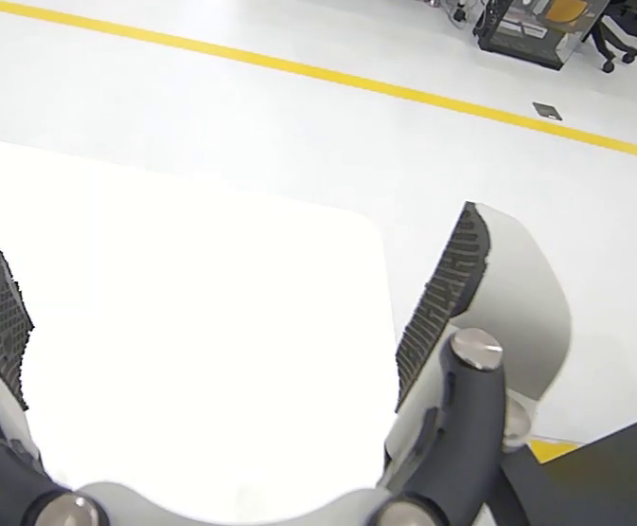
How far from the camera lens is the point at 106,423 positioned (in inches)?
10.91

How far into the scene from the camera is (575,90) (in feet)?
8.059

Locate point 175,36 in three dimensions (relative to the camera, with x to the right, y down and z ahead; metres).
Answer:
(-0.629, -0.974, 1.819)

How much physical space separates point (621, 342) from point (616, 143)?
1191 millimetres

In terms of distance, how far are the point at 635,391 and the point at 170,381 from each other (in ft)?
4.783

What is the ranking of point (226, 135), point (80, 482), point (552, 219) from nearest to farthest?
point (80, 482)
point (226, 135)
point (552, 219)

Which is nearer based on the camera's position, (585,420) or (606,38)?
(585,420)

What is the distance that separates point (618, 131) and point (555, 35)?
2.099ft

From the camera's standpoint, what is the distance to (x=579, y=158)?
203.1 cm

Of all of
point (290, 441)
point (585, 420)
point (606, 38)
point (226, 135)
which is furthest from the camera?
point (606, 38)

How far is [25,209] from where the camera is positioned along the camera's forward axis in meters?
0.352

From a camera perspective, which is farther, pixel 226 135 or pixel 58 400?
pixel 226 135

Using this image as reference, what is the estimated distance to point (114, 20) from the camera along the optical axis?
69.97 inches

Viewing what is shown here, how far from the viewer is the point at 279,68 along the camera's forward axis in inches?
73.17

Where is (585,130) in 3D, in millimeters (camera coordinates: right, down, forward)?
(1224, -610, 2212)

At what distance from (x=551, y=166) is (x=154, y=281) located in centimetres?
195.0

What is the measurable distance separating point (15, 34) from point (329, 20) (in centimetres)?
147.3

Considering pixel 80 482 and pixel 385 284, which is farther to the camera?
pixel 385 284

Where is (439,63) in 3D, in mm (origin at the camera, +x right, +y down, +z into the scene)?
(581, -971, 2251)

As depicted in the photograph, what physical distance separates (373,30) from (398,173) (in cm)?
110.6

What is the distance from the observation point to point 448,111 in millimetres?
1981

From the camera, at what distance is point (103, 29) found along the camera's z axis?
1714 millimetres

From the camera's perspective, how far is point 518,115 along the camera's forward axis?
2.127 metres
